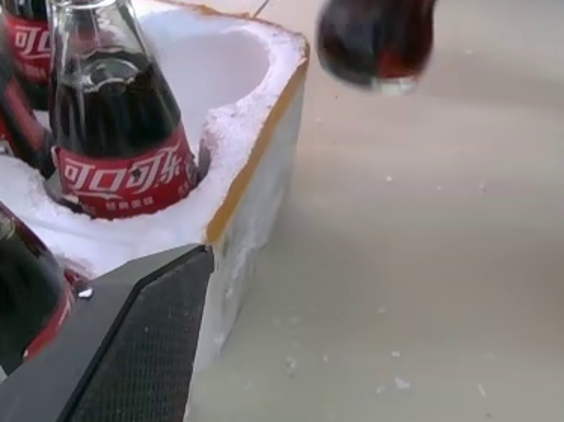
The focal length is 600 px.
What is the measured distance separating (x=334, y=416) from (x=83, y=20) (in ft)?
0.64

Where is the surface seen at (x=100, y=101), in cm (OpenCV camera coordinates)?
(-6.4, -3.9, 22.3)

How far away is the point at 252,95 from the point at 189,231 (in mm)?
92

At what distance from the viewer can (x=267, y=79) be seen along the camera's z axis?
303mm

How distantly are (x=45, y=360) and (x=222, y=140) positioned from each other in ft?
0.67

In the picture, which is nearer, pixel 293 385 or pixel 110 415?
pixel 110 415

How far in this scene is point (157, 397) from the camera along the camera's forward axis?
0.08 m

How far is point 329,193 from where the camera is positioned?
38.2 centimetres

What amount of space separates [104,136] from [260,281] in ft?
0.44

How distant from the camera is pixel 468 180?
1.290ft

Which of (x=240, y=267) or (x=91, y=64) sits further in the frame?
(x=240, y=267)

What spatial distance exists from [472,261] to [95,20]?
0.24 m

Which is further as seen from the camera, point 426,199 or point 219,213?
point 426,199

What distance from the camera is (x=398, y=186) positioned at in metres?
0.39

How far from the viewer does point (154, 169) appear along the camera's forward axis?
0.24m

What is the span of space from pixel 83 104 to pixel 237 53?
12.2cm

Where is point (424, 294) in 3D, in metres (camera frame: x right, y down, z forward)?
(0.080, 0.047, 0.325)

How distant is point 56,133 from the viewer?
0.784 feet

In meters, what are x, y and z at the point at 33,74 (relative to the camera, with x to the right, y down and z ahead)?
(-0.125, -0.069, 0.319)

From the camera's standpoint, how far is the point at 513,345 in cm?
30.1

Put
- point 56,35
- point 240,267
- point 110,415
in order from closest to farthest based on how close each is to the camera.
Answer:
point 110,415 → point 56,35 → point 240,267

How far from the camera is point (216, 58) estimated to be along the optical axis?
32.9 cm

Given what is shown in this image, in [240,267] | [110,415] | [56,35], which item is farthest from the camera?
[240,267]
